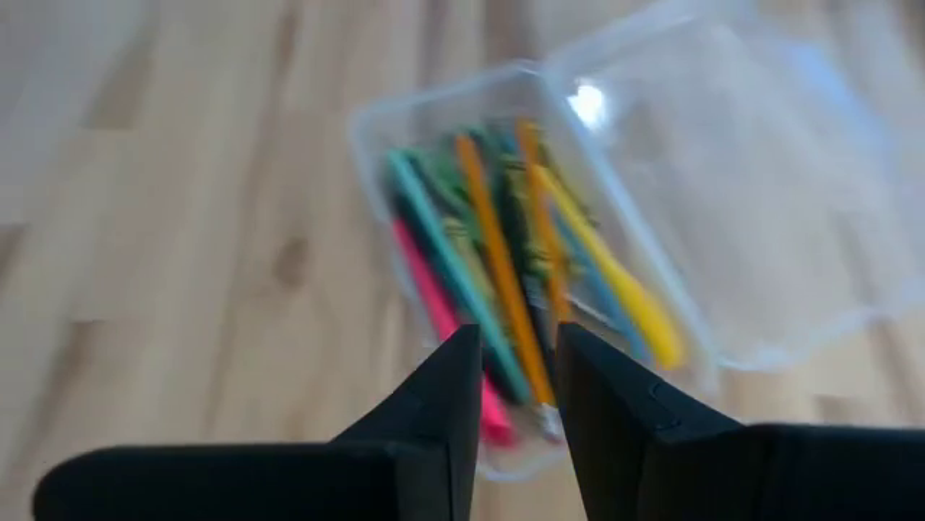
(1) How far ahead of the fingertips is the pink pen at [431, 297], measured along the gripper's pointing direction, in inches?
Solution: Roughly 5.0 in
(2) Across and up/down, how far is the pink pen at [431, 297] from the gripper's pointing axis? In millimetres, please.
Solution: 31 mm to the left, 48 mm down
